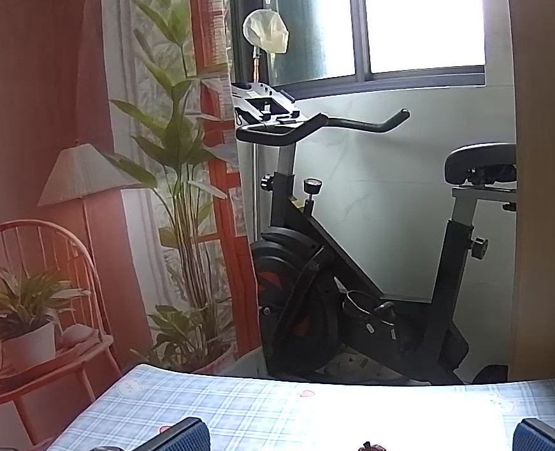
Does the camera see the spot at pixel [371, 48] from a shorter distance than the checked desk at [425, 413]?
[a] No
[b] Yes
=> [a]
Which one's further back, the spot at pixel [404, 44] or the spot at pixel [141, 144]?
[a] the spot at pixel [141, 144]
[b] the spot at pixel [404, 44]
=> [b]
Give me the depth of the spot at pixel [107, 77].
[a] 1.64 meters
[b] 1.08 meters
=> [b]
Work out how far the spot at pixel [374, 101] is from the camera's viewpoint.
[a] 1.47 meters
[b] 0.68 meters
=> [a]
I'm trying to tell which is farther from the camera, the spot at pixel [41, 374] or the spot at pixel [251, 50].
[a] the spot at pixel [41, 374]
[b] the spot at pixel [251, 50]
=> [b]
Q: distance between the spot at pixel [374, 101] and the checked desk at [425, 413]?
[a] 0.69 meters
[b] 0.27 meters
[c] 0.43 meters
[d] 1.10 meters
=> [d]
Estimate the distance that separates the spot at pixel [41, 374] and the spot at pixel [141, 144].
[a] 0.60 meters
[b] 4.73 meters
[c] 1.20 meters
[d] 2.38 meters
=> [a]
